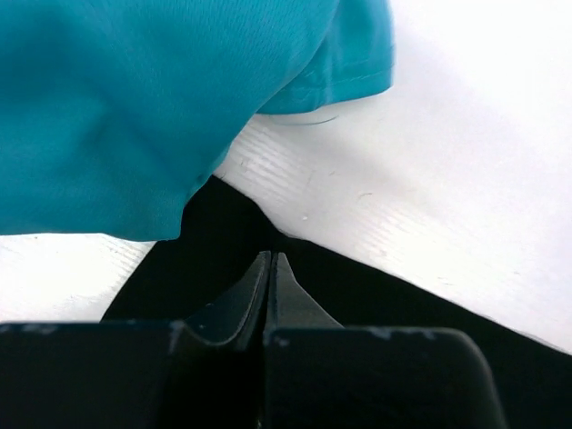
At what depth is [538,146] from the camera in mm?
223

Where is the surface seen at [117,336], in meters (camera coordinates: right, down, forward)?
(-0.015, 0.011, 0.033)

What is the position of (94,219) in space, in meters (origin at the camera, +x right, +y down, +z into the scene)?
(-0.063, 0.002, 0.117)

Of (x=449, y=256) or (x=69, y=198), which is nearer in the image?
(x=69, y=198)

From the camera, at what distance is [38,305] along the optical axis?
0.18 m

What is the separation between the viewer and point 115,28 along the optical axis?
0.08m

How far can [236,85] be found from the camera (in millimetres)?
104

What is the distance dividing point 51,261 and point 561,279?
323 millimetres

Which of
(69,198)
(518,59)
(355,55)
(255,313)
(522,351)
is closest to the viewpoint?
(255,313)

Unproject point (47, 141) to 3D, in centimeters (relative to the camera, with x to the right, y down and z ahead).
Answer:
(-6.4, -2.0, 9.5)

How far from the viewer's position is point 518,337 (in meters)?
0.25

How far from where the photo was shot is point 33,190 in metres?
0.10

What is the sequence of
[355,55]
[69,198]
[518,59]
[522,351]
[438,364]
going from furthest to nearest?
[522,351]
[518,59]
[355,55]
[69,198]
[438,364]

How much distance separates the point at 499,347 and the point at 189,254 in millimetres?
225

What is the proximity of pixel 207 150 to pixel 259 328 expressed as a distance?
74 millimetres

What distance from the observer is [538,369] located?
26.2 cm

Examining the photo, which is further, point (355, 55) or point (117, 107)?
point (355, 55)

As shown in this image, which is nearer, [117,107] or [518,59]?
[117,107]

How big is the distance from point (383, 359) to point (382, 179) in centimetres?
18.5

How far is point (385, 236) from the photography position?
0.705 feet

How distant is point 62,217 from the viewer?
0.11 m

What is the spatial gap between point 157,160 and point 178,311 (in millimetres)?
104

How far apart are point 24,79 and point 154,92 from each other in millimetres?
29
